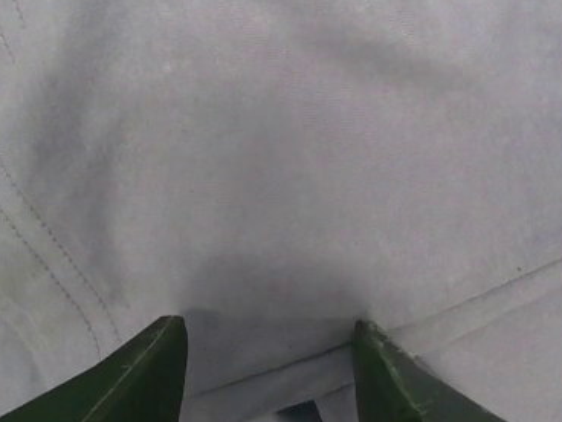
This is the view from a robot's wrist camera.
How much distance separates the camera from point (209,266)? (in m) 0.16 m
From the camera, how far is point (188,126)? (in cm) 16 cm
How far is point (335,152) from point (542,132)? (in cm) 5 cm
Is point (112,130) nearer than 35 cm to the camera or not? yes
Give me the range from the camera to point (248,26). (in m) 0.15 m
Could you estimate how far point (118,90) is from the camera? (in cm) 15 cm
